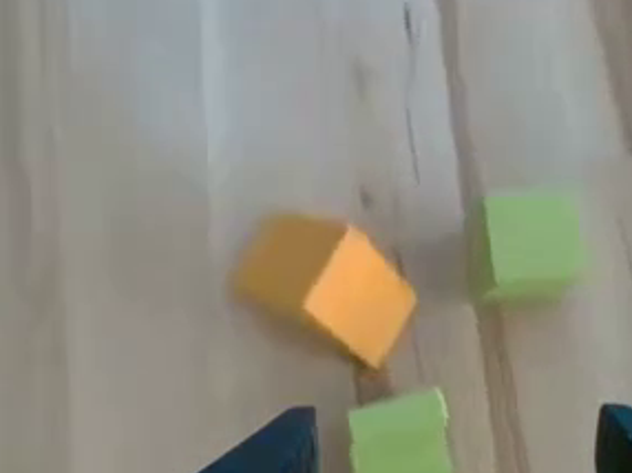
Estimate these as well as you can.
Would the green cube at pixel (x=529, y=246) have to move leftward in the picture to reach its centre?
yes
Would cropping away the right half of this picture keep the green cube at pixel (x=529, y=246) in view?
no
